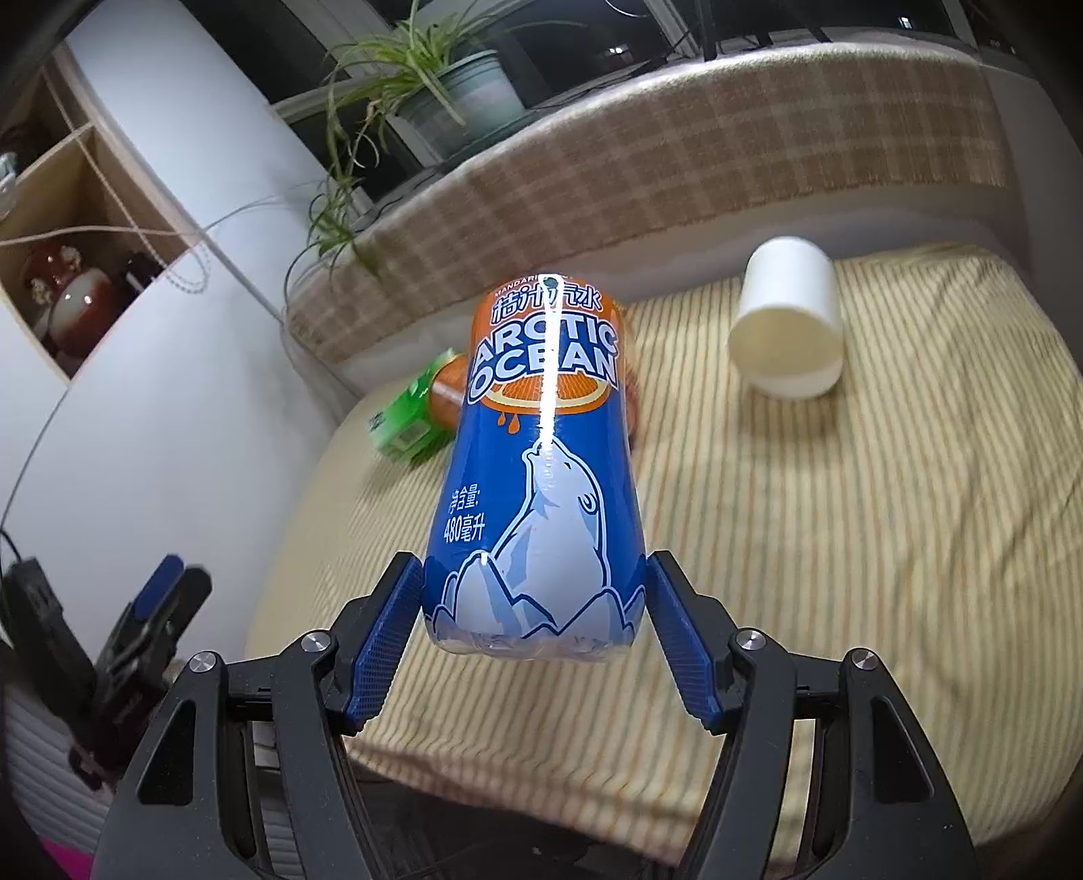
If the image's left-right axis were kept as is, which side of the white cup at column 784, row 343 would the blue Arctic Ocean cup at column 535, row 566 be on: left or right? Left
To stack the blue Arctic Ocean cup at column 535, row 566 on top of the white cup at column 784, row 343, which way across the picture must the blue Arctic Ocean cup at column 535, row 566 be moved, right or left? Right
